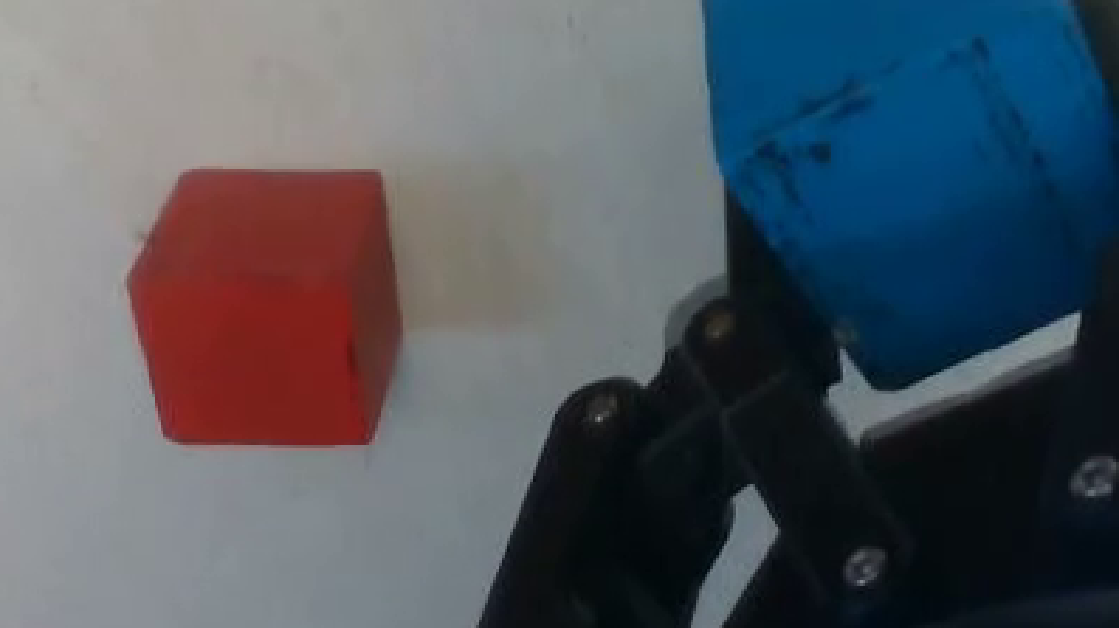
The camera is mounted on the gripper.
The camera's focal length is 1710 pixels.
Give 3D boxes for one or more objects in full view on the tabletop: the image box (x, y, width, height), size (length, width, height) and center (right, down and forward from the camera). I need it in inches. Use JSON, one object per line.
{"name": "red cube", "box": [127, 169, 276, 276], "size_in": [2.0, 1.9, 2.0], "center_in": [-2.6, -0.1, 16.7]}

